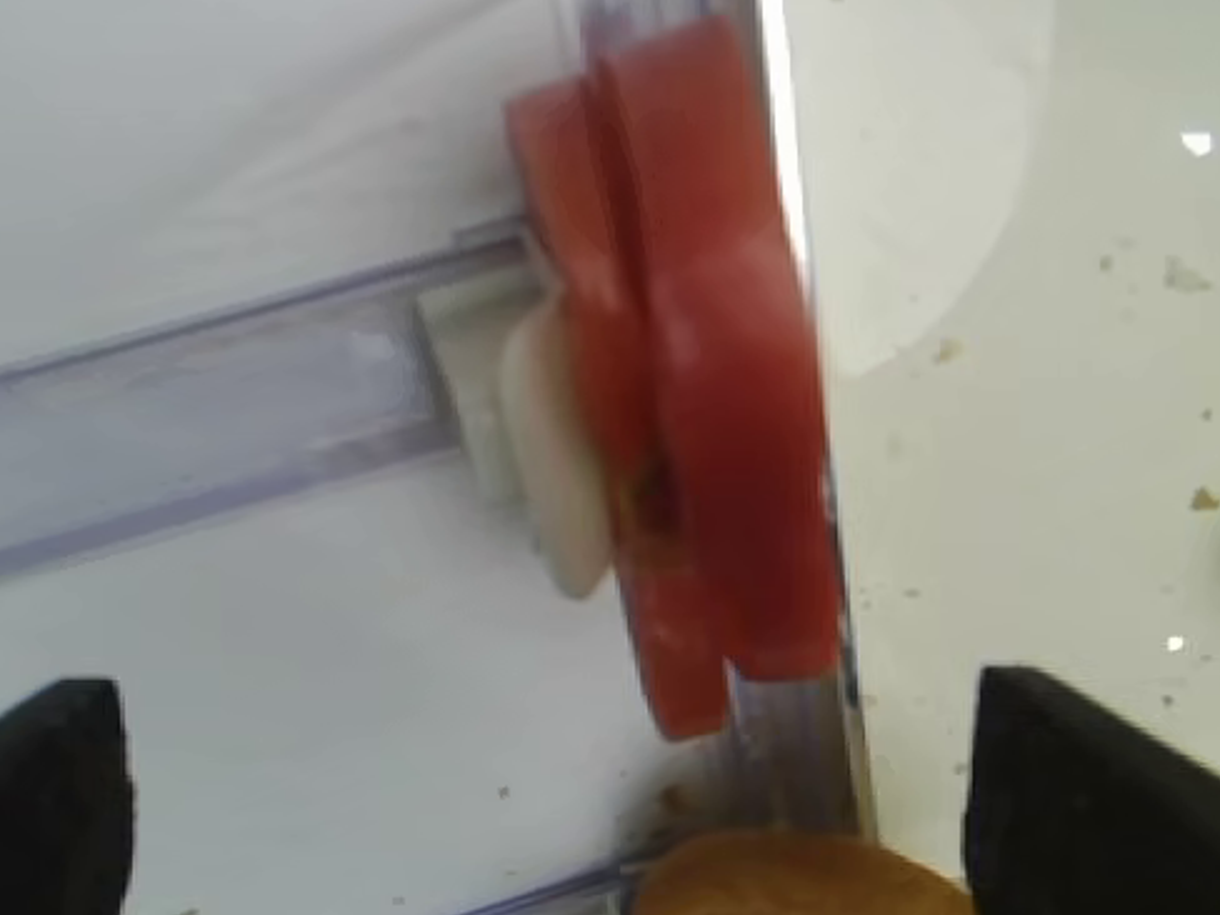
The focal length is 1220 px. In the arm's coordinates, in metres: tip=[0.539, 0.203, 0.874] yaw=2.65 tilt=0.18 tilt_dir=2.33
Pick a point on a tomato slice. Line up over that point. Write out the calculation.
Tomato slice: at (736, 386)
Going straight down, the gripper lands at: (447, 411)
Gap right in the image ≈ 0.024 m
Gap up in the image ≈ 0.030 m
Image right, in the arm's axes = (cos(yaw), sin(yaw)) = (cos(2.65), sin(2.65)) = (-0.882, 0.472)
Image up, in the arm's axes = (-sin(yaw), cos(yaw)) = (-0.472, -0.882)
Move = gap right × image right + gap up × image up = 0.024 × (-0.882, 0.472) + 0.030 × (-0.472, -0.882) = (-0.035, -0.015) m
New position = tip + move = (0.539, 0.203) + (-0.035, -0.015) = (0.504, 0.188) m
Length of the move = √((-0.035)² + (-0.015)²) = 0.038 m
Lined up already (within 0.02 m)? 0.038 ≥ 0.02, so no
